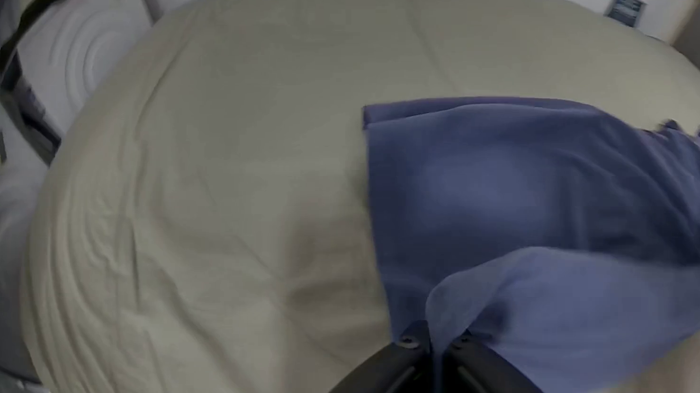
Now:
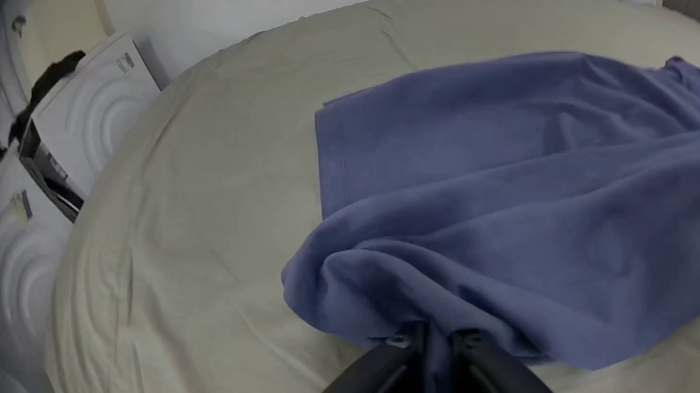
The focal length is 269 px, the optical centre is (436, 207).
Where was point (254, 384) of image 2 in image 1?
[310, 386]
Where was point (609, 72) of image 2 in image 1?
[616, 132]
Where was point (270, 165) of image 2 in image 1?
[304, 165]
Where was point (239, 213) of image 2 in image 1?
[273, 215]
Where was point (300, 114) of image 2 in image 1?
[333, 109]
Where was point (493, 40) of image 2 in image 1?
[520, 66]
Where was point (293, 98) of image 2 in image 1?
[321, 84]
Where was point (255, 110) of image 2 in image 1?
[276, 87]
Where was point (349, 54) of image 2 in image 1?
[378, 42]
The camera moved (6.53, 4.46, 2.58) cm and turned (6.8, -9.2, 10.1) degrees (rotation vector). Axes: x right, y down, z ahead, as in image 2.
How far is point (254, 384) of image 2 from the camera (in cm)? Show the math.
Match in image 1: (310, 386)
Lens distortion: too large to triangulate
Depth ≈ 10.8 cm
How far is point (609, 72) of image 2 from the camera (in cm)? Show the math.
Match in image 1: (616, 132)
Lens distortion: too large to triangulate
Depth ≈ 22.0 cm
